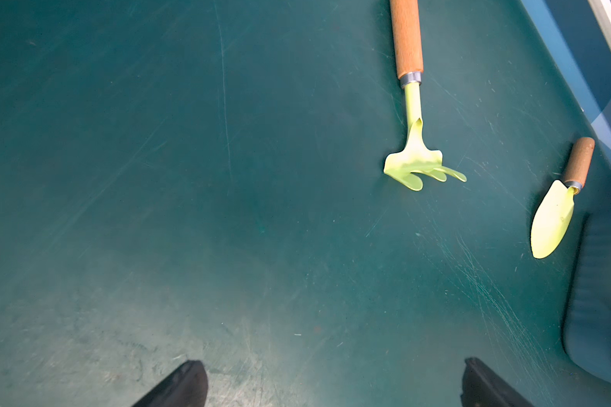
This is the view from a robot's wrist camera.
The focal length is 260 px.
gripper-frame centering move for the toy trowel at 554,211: 27.9 centimeters to the right; 5.9 centimeters down
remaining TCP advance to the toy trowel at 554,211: 23.2 centimeters
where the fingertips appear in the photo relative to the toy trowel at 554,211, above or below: below
